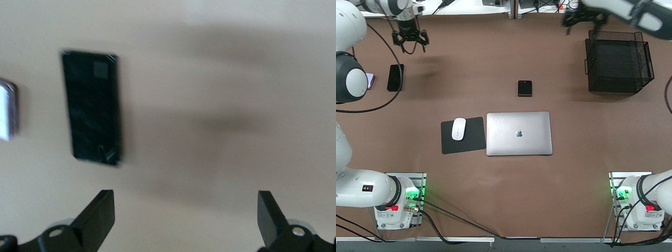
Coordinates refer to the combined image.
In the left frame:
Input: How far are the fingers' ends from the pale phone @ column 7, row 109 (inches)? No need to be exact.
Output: 13 in
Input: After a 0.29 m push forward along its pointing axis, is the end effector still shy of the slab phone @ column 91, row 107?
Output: no
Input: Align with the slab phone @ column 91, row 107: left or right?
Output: left
